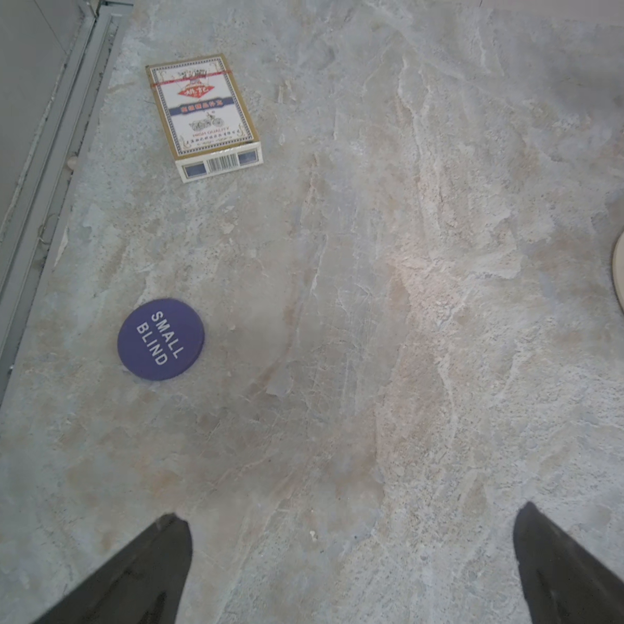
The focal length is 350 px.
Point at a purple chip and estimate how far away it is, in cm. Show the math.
Position in the image: (162, 336)
Edges: (133, 311), (188, 367)
Apparent span = √((188 - 133)² + (367 - 311)²) = 78 px
Actual span ≈ 4.7 cm
Depth = focal length × actual span / apparent span = 350 × 4.7 / 78 = 21.1 cm
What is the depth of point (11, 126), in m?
0.272
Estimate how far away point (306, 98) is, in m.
0.287
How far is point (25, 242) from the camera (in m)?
0.237
